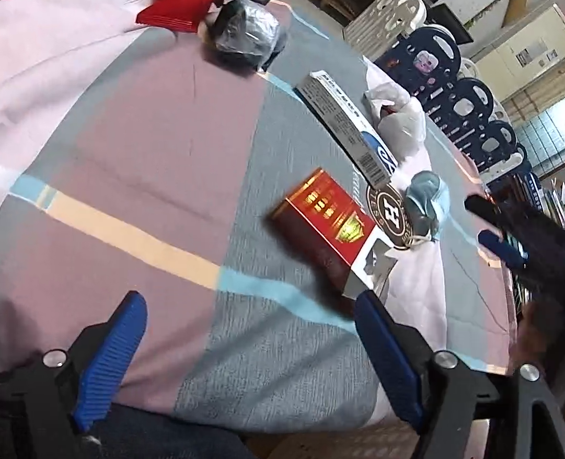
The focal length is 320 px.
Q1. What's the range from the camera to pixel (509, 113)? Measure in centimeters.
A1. Depth: 230.8 cm.

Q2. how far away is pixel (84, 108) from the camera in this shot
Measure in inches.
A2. 6.2 in from the camera.

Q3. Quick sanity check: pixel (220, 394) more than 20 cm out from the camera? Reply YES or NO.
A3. NO

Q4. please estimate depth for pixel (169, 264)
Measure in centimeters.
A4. 16.1 cm, roughly.

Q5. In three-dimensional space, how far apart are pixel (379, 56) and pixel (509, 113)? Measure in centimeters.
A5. ~191.3 cm

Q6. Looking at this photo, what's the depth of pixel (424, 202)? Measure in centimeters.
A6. Its depth is about 32.5 cm.

